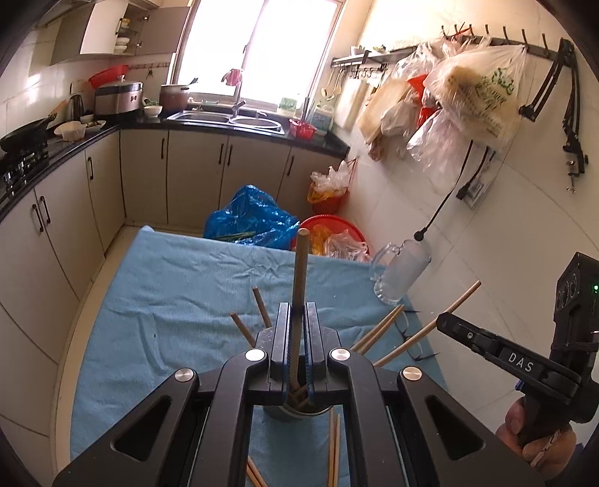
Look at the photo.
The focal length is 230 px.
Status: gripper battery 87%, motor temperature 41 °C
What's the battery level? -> 87%
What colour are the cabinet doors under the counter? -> Off-white or light beige
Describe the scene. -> A black gripper is held over a table with a blue covering in a kitchen, with wooden sticks around its jaws. Behind it are pale cabinets, a dark countertop and a sink under a bright window. Plastic bags hang from a rack on the tiled wall at the right, and a hand holds a black device below them.
So how far away from us is the round metal cup at (294, 413) in this picture? -> From the viewpoint of this photo, the round metal cup at (294, 413) is 8.6 in away.
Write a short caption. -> A black gripper among wooden sticks over a blue-covered table in a kitchen.
